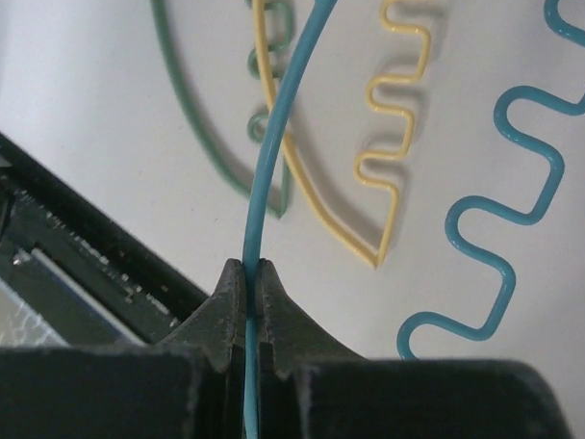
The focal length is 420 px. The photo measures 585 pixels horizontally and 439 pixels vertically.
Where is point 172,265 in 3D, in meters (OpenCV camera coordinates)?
(-0.107, 0.041, 0.363)

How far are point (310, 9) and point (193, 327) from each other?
10.20 inches

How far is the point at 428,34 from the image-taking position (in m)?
0.255

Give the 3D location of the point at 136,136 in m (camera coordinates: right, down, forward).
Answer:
(-0.138, -0.073, 0.354)

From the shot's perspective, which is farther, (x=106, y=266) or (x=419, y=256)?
(x=106, y=266)

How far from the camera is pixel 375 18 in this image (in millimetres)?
270

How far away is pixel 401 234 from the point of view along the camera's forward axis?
11.33 inches

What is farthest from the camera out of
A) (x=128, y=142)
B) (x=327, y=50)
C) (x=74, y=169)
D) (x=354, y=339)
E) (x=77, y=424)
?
(x=74, y=169)

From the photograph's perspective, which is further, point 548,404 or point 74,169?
point 74,169

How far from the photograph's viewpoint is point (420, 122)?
0.271 metres

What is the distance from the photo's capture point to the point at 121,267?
387 millimetres

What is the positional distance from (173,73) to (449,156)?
0.707 feet

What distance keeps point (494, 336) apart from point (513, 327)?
0.042 ft

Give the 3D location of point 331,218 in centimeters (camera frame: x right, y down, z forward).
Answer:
(2.7, -0.1, 30.2)

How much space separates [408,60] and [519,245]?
133 mm

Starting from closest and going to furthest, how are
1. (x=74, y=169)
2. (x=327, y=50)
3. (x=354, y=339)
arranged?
(x=327, y=50)
(x=354, y=339)
(x=74, y=169)

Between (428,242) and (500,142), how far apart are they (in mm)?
74

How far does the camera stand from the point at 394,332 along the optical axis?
0.301 metres

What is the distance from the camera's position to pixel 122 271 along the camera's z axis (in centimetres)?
38.7

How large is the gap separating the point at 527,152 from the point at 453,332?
0.404ft

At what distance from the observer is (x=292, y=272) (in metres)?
0.322

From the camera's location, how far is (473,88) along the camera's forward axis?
0.845 ft

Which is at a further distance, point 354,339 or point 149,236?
point 149,236
